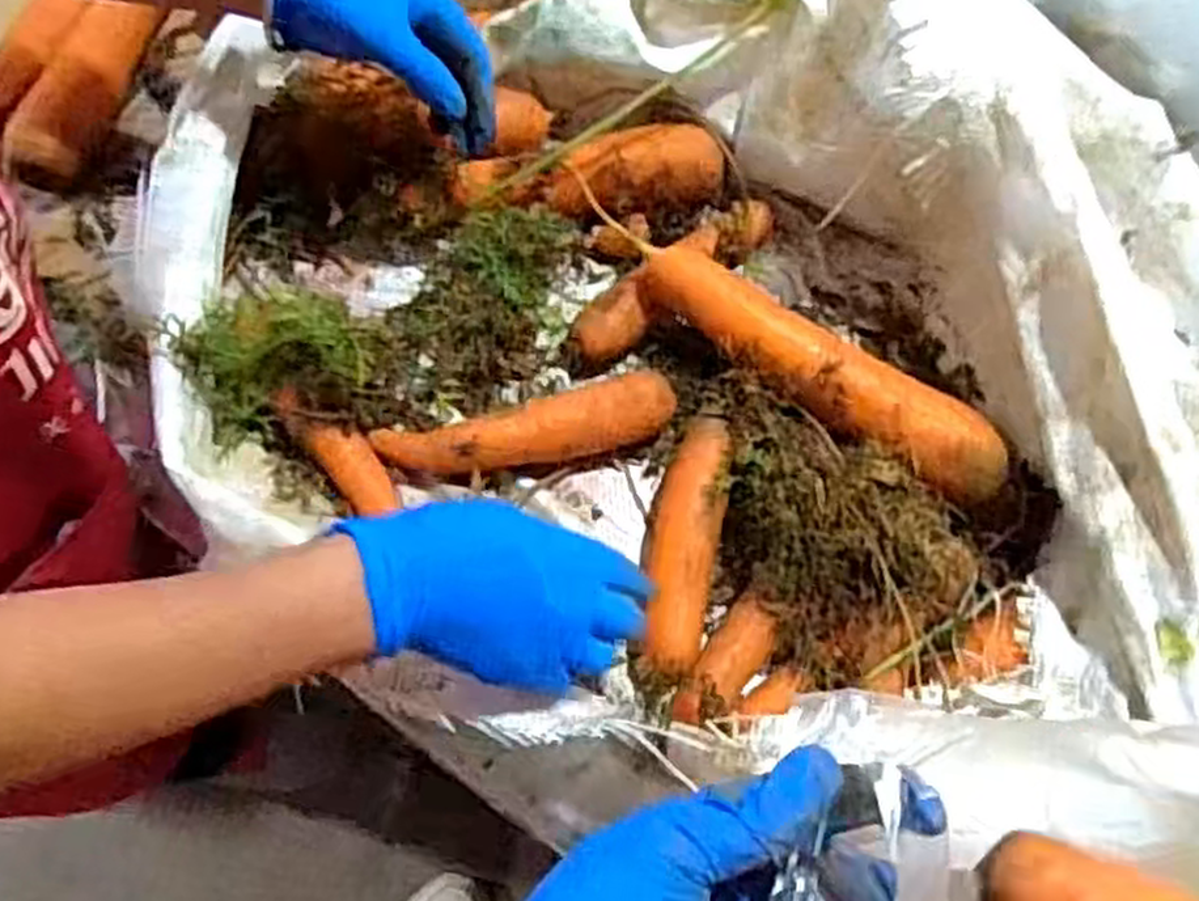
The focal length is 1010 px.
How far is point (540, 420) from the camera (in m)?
0.54
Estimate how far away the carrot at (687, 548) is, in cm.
53.9
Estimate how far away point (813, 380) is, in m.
0.55
